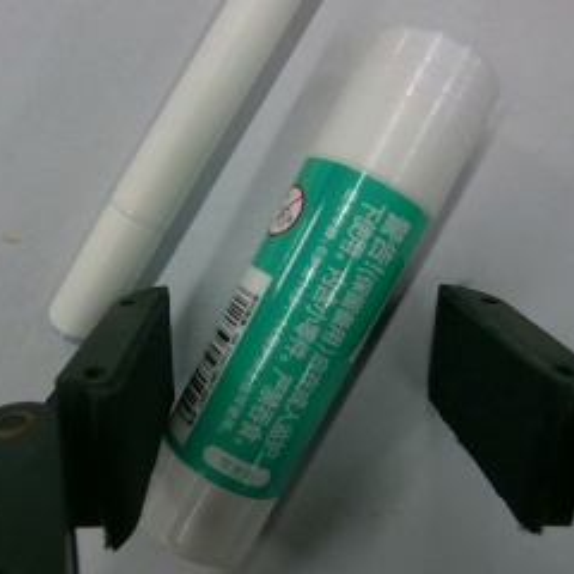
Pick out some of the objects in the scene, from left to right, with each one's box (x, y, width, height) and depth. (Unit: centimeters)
1. white marker pen: [50, 0, 251, 337], 10.3 cm
2. green glue stick: [141, 29, 356, 538], 8.4 cm

